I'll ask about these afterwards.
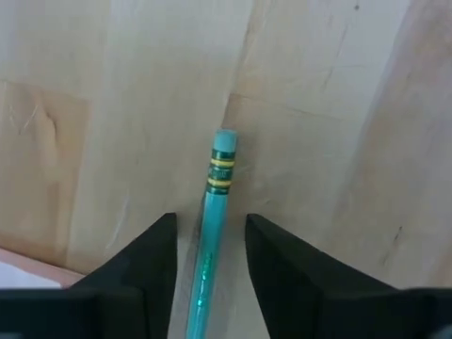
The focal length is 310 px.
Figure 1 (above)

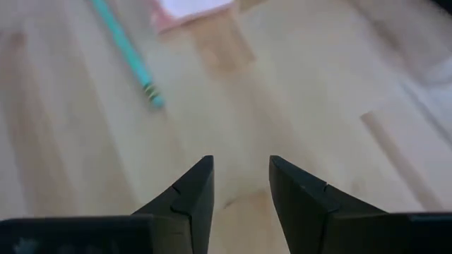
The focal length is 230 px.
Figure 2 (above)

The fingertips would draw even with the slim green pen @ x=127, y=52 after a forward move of 11 cm.
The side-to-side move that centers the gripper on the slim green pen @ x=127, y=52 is 9 cm to the left.
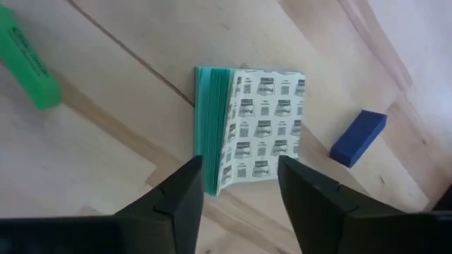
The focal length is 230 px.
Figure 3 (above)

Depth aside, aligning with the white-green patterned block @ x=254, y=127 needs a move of 1 cm to the right and 0 cm up.
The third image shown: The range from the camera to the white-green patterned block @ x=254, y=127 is 15 cm.
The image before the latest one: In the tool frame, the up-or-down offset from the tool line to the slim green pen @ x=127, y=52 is 5 cm up.
